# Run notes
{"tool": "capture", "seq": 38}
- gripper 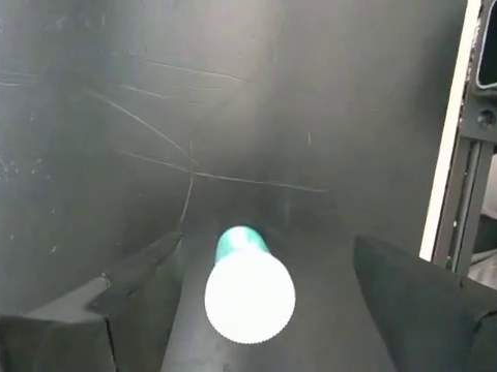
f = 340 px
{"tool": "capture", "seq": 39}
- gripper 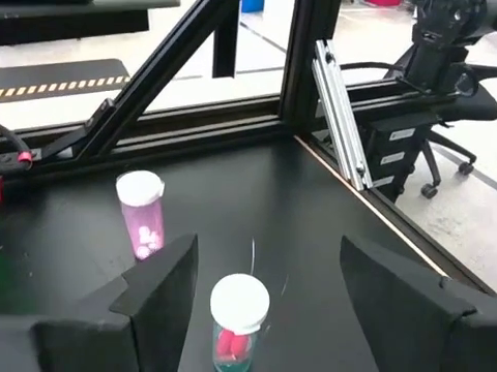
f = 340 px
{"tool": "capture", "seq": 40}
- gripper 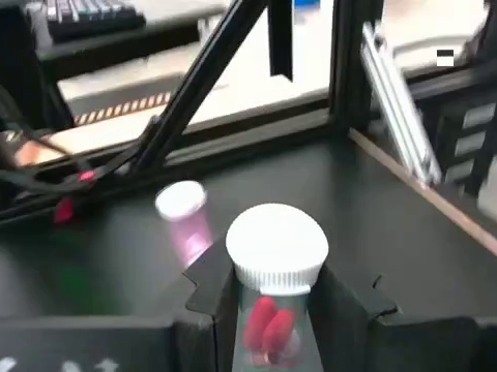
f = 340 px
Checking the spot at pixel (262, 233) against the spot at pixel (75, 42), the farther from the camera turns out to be the spot at pixel (75, 42).
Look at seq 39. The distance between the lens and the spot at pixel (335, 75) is 332 mm.
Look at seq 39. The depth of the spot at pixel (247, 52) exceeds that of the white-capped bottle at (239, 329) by 2693 mm.
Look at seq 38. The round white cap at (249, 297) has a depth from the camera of 101 mm.
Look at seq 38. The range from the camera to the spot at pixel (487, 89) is 145 mm.
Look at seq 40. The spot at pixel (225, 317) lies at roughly 70 mm from the camera.
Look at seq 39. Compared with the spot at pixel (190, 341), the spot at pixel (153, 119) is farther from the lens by 159 mm.
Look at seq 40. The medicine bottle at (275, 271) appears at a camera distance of 78 mm.
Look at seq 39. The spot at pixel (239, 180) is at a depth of 311 mm.
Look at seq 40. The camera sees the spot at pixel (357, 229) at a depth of 250 mm.
